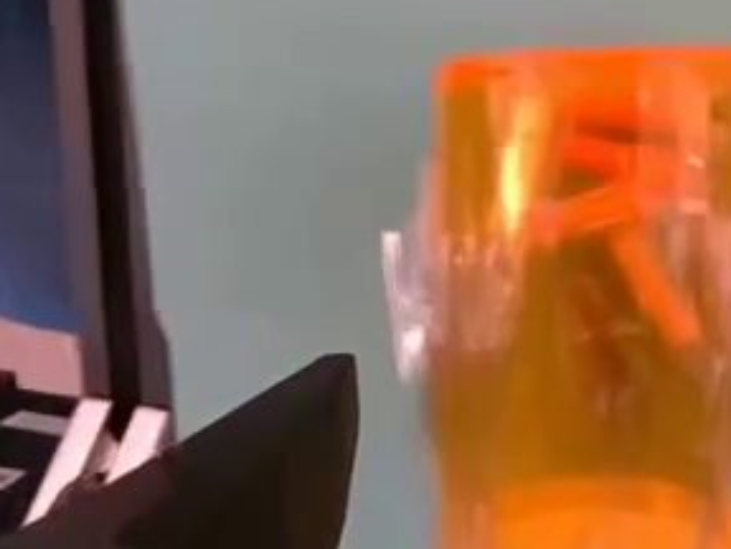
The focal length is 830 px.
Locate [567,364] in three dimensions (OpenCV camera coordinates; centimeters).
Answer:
(2.1, 0.9, 8.5)

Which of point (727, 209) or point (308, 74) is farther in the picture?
point (308, 74)

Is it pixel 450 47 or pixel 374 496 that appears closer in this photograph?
pixel 450 47

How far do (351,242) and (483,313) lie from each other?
0.034m

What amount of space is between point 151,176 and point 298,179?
24 mm

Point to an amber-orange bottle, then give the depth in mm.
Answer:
[607,339], 84 mm

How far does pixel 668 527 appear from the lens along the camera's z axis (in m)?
0.084

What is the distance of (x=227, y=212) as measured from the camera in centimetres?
12.4

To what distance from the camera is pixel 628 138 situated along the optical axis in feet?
0.270

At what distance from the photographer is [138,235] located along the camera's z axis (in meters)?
0.132

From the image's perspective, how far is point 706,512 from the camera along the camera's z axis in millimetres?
84

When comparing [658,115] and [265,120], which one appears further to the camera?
[265,120]

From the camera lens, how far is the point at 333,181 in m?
0.116

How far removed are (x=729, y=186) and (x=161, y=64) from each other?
0.081m

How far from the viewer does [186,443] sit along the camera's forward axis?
0.267 ft

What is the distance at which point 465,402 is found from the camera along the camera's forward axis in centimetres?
9.0

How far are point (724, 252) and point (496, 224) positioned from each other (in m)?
0.024

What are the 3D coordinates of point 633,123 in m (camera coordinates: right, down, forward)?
(0.028, -0.016, 0.082)
